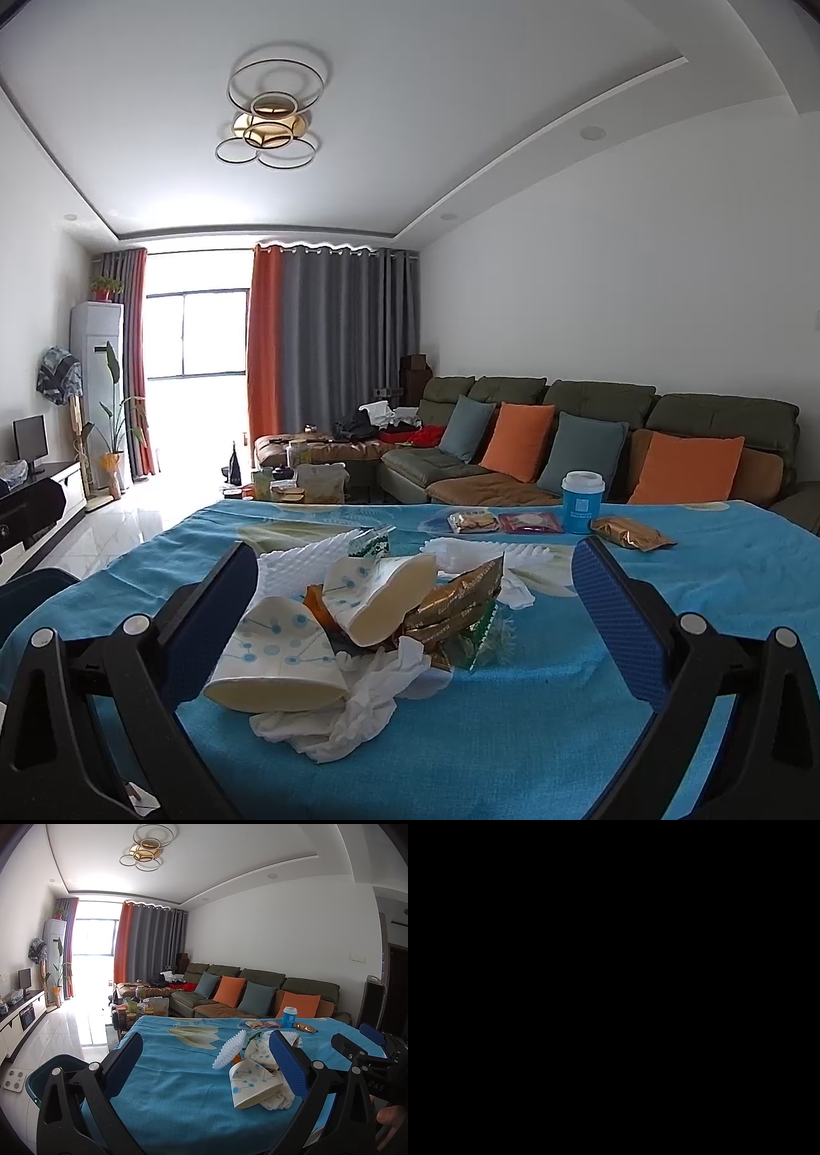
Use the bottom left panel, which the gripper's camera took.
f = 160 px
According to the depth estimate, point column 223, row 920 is 293cm from the camera.
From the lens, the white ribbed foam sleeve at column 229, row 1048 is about 30cm away.
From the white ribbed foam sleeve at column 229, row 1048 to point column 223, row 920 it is 303cm.
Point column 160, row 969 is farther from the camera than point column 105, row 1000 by 97cm.
